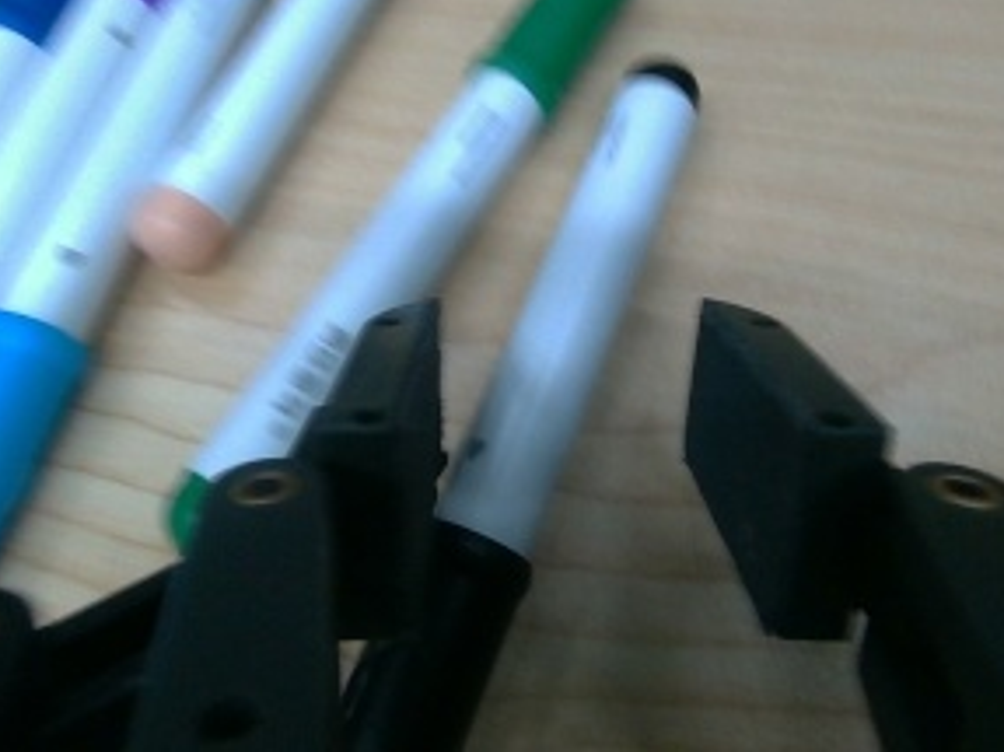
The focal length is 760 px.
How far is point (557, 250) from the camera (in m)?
0.124
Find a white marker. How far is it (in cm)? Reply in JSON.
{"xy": [222, 159], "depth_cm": 13.0}
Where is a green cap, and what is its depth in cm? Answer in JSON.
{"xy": [540, 54], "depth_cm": 13.8}
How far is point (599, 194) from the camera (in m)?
0.126
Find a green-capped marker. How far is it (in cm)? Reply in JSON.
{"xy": [397, 257], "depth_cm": 12.4}
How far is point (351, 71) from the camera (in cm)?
15.2
